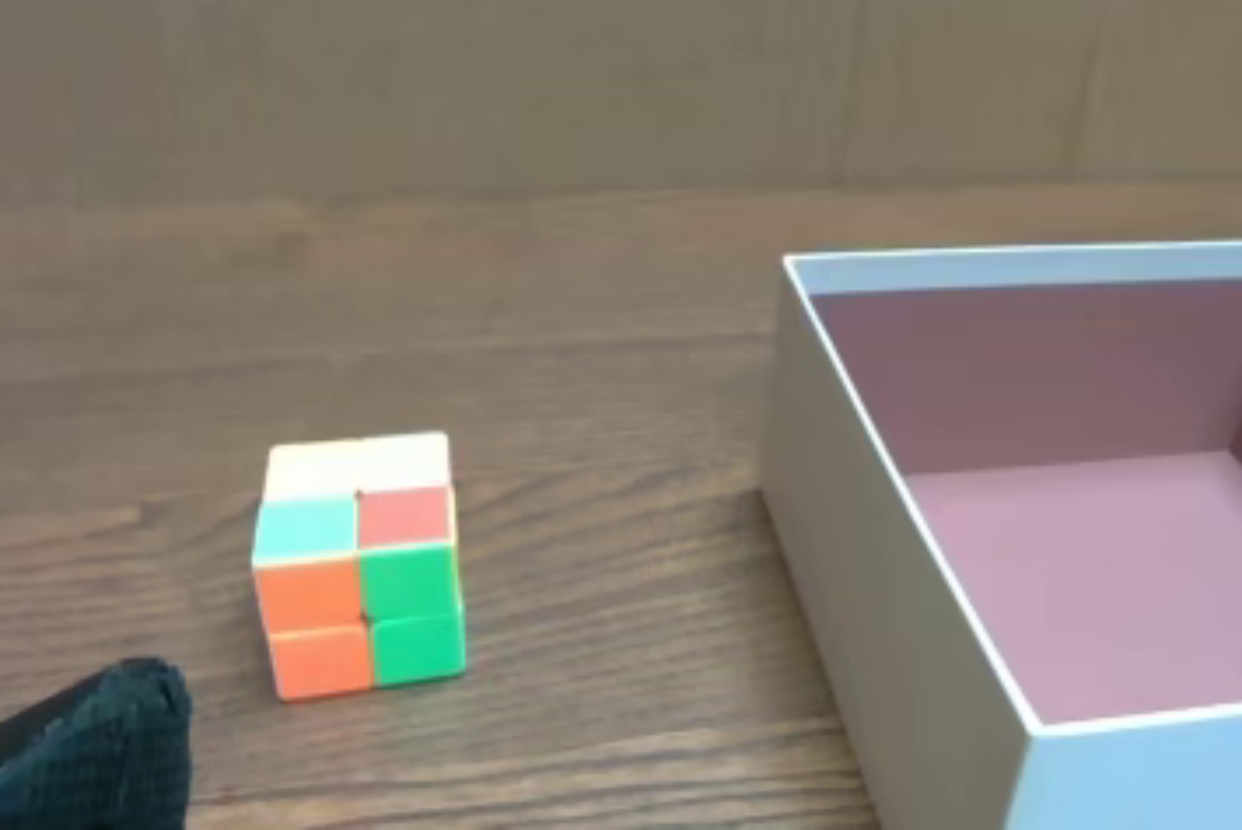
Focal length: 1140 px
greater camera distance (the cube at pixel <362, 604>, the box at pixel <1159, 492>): box
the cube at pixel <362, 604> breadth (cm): 4.9
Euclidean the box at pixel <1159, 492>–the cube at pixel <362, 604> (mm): 279
